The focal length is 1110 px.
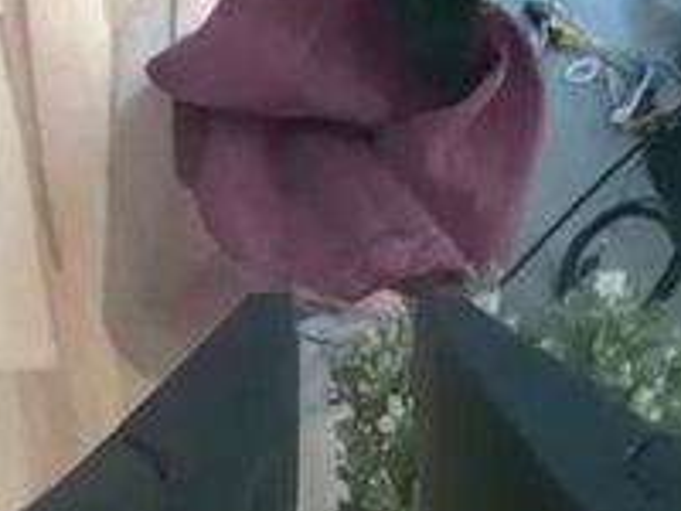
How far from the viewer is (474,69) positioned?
1.586ft

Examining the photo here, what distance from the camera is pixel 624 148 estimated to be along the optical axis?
2698 millimetres

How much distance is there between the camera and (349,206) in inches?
19.21

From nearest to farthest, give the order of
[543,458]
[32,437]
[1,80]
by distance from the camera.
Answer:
1. [543,458]
2. [32,437]
3. [1,80]

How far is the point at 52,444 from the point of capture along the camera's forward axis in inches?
18.73

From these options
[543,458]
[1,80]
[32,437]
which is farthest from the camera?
[1,80]

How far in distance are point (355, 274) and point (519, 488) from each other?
38.7cm

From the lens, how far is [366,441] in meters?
0.404

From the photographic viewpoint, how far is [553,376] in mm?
87

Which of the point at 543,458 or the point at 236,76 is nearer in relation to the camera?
the point at 543,458

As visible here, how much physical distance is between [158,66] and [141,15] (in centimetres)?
17.7

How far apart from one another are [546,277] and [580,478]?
87.51 inches

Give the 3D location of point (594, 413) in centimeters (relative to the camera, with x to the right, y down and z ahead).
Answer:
(1.8, 1.1, 8.1)

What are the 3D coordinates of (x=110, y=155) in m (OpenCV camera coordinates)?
(-0.123, -0.054, 0.579)

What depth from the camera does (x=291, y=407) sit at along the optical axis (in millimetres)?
86

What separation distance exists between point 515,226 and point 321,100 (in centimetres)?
10.7

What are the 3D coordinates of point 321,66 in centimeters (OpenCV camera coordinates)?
(-0.9, -8.4, 48.4)

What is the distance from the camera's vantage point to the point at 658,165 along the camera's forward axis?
269.3 centimetres

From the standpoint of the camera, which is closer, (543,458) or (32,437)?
(543,458)

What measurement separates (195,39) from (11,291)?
0.143 meters

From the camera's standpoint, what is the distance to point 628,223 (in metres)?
2.414

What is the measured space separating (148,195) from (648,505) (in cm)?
51.6
